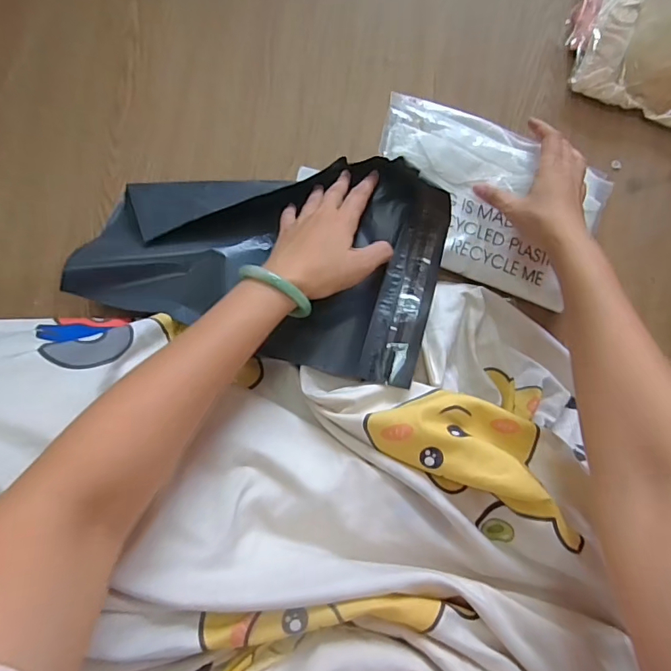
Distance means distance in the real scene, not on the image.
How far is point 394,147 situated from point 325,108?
10.0 cm

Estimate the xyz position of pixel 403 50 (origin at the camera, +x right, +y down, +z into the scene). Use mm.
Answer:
(82, -334, 530)

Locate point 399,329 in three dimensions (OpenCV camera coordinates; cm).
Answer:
(6.2, -0.7, 43.3)

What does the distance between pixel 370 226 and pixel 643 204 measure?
1.145ft

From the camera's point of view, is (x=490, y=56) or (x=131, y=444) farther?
(x=490, y=56)

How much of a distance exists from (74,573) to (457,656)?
25.7 centimetres

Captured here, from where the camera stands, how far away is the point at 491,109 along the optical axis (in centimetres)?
53.0

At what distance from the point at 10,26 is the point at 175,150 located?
205mm

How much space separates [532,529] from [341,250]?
0.952ft

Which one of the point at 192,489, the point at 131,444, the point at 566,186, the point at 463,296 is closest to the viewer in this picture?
the point at 131,444

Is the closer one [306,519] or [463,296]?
[306,519]

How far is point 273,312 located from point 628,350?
10.66 inches

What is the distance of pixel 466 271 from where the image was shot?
507mm

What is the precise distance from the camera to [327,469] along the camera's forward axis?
401mm

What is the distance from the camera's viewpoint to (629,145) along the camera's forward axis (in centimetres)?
52.9

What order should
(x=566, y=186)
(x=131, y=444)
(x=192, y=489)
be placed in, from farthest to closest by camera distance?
(x=566, y=186), (x=192, y=489), (x=131, y=444)

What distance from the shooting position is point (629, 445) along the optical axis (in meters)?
0.296

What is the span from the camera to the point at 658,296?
519 mm

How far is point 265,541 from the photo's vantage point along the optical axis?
39.1cm

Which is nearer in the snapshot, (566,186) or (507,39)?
(566,186)

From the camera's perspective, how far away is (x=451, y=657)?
1.095 feet

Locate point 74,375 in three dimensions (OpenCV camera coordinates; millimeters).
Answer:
(-191, 29, 373)

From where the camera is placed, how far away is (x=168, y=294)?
0.481 metres
